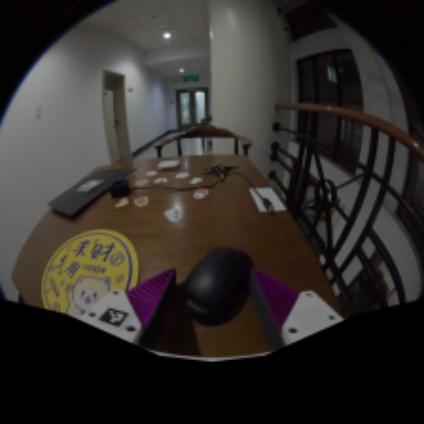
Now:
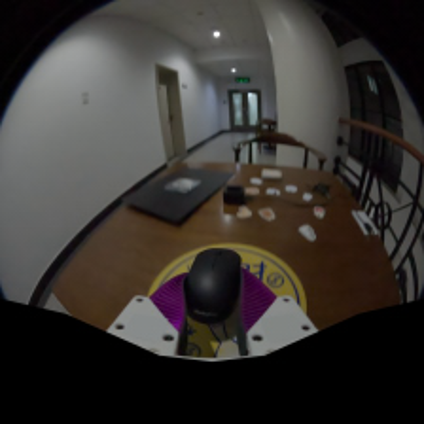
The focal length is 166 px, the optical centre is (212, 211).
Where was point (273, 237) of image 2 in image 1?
[134, 221]
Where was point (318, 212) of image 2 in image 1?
[199, 194]
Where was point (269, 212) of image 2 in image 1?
[144, 200]
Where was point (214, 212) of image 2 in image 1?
[100, 206]
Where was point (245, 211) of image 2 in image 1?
[123, 201]
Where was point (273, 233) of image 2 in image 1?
[136, 218]
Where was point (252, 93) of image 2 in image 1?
[200, 91]
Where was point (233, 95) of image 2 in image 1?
[181, 95]
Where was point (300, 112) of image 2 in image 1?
[232, 104]
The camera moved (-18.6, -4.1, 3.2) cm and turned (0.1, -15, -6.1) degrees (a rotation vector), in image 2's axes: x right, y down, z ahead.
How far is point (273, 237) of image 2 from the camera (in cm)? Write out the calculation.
Same point in image 1: (134, 221)
Lens distortion: too large to triangulate
Depth by eye ≈ 29.7 cm
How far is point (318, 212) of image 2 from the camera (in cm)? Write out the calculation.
Same point in image 1: (199, 194)
Lens distortion: too large to triangulate
Depth by eye ≈ 34.8 cm
